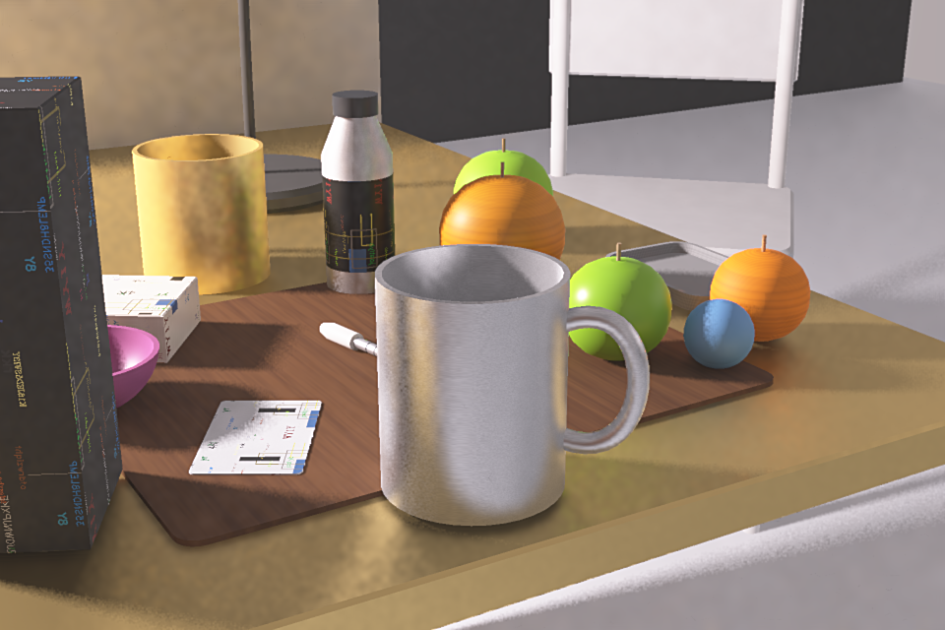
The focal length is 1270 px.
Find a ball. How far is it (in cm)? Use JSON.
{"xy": [719, 334], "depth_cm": 70.3}
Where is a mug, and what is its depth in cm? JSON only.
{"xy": [485, 381], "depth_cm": 53.3}
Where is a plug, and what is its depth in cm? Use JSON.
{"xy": [347, 338], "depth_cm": 75.1}
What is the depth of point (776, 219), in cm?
198.8
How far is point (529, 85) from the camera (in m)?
4.839
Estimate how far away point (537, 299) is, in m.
0.531
